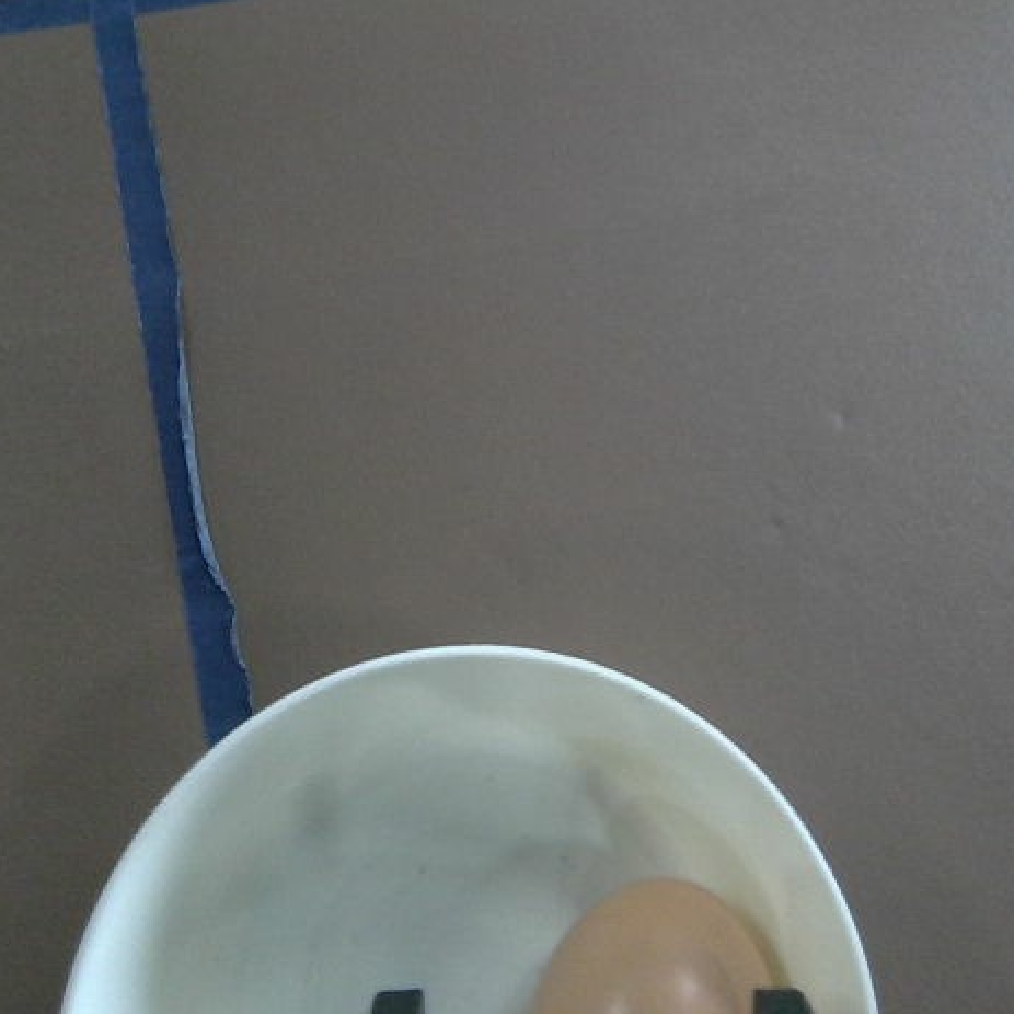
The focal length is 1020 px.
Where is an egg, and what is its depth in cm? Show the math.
Location: (660, 947)
Opposite edges: (559, 946), (756, 946)
Apparent size = 756 − 559 = 197 px
Real size ≈ 3.6 cm
Depth = focal length × real size ÷ apparent size = 1020 × 3.6 ÷ 197 = 18.6 cm
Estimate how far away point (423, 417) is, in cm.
22.0
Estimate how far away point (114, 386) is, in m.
0.22
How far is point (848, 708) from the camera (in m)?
0.21
